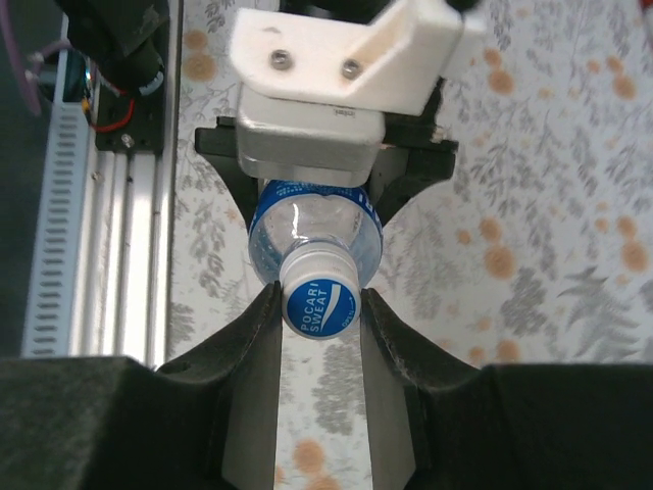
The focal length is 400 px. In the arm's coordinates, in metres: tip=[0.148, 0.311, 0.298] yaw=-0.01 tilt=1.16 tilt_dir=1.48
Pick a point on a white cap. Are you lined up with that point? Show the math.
White cap: pixel (319, 304)
Going straight down, the gripper lands at: (323, 295)
Offset right in the image ~ -0.003 m
Offset up in the image ~ -0.004 m
Image right, in the arm's axes = (cos(yaw), sin(yaw)) = (cos(-0.01), sin(-0.01)) = (1.000, -0.010)
Image up, in the arm's axes = (-sin(yaw), cos(yaw)) = (0.010, 1.000)
Move = offset right * image right + offset up * image up = -0.003 * (1.000, -0.010) + (-0.004) * (0.010, 1.000) = (-0.003, -0.004) m
Goal = tip + move = (0.148, 0.311) + (-0.003, -0.004) = (0.145, 0.307) m
Length of the move = sqrt((-0.003)**2 + (-0.004)**2) = 0.005 m
Lined up (within 0.02 m)? 0.005 < 0.02, so yes
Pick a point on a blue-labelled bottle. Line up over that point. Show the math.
Blue-labelled bottle: pixel (314, 230)
Going straight down, the gripper lands at: (323, 295)
Offset right in the image ~ -0.002 m
Offset up in the image ~ 0.030 m
Image right, in the arm's axes = (cos(yaw), sin(yaw)) = (cos(-0.01), sin(-0.01)) = (1.000, -0.010)
Image up, in the arm's axes = (-sin(yaw), cos(yaw)) = (0.010, 1.000)
Move = offset right * image right + offset up * image up = -0.002 * (1.000, -0.010) + 0.030 * (0.010, 1.000) = (-0.002, 0.030) m
Goal = tip + move = (0.148, 0.311) + (-0.002, 0.030) = (0.146, 0.341) m
Length of the move = sqrt((-0.002)**2 + 0.030**2) = 0.030 m
Already lined up (within 0.02 m)? 0.030 >= 0.02, so no
